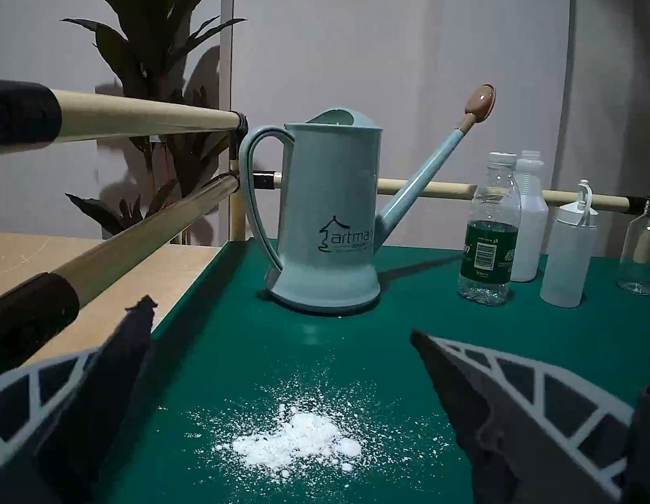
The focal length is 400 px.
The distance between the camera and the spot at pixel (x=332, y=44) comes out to 1.53 m.
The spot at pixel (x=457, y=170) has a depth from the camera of 1.51 m.
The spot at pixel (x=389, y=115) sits 1.62 m from the camera.
